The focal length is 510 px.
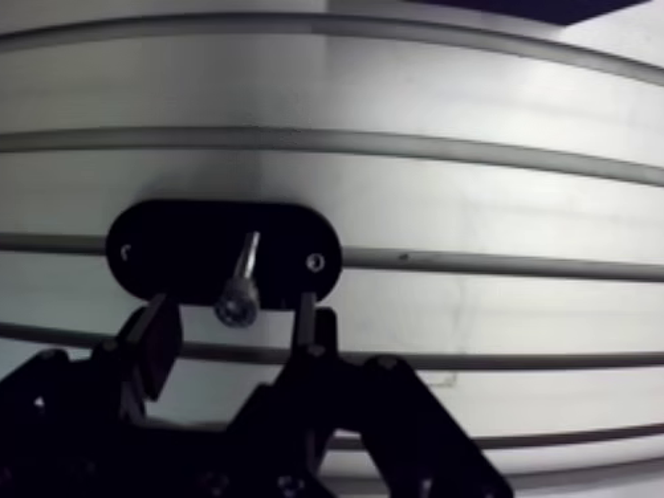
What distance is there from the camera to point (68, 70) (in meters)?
0.20

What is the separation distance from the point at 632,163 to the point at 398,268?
12.8 cm

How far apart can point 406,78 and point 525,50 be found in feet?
0.19

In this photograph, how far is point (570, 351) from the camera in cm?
23.6

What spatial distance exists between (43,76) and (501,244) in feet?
0.74

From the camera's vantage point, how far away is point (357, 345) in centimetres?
23.3

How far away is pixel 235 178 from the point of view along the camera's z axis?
213 mm

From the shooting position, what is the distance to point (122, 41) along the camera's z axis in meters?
0.20

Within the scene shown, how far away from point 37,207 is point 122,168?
0.05m

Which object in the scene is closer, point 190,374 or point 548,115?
point 548,115

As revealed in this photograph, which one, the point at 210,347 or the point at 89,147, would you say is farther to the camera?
the point at 210,347

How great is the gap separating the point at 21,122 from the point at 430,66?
188 millimetres

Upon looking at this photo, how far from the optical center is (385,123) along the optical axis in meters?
0.21

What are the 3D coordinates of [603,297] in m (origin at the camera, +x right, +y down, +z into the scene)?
(0.137, 0.024, 0.229)

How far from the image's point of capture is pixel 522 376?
23.9cm

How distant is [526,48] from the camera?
20.2cm

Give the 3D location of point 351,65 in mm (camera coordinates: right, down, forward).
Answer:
(8, -76, 200)

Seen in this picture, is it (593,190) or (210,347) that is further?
(210,347)

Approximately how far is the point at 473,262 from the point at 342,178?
72 millimetres

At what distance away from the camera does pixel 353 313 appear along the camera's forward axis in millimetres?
229

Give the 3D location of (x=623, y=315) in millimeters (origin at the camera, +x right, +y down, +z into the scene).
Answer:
(152, 34, 231)
